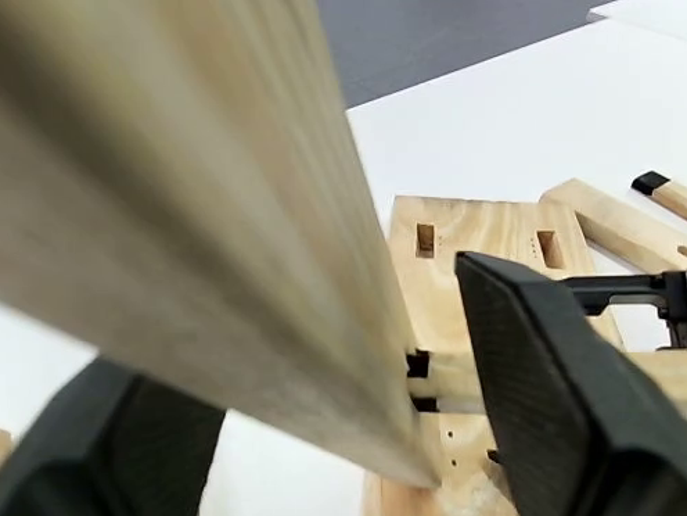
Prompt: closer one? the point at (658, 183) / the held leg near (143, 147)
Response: the held leg near (143, 147)

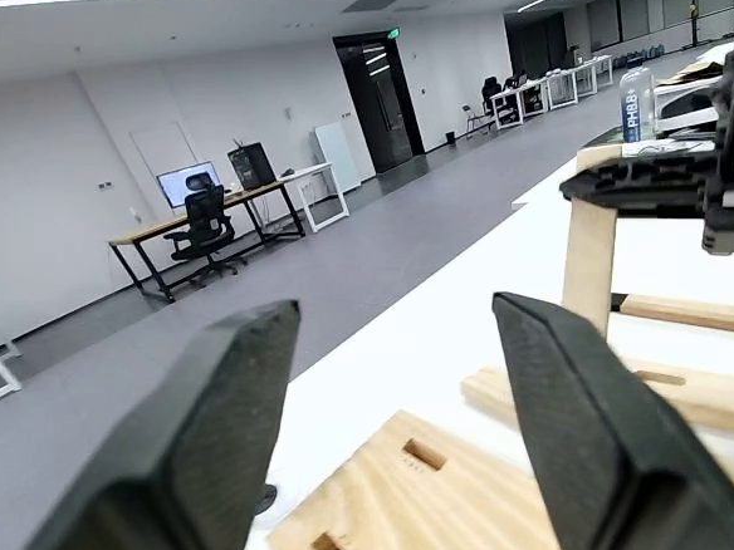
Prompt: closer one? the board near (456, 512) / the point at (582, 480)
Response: the point at (582, 480)

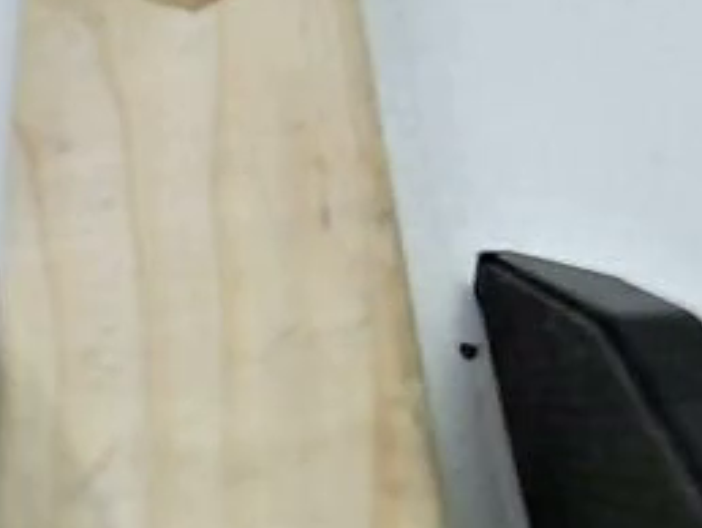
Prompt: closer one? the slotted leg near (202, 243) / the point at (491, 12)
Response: the slotted leg near (202, 243)

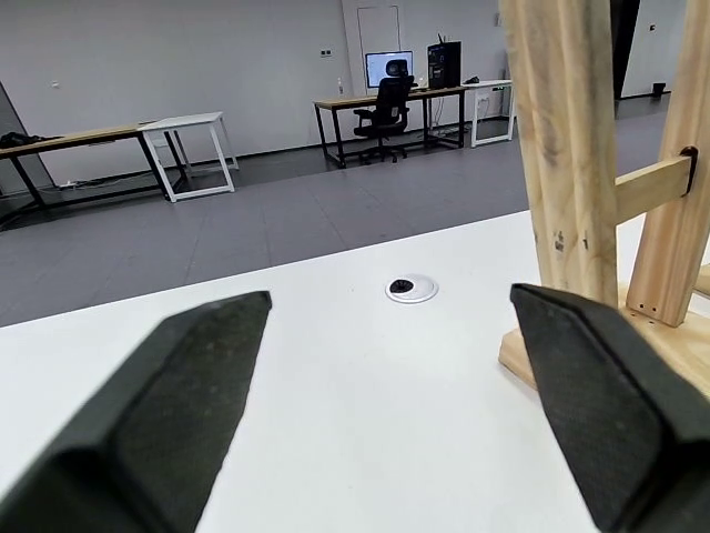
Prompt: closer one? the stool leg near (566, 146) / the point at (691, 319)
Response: the stool leg near (566, 146)

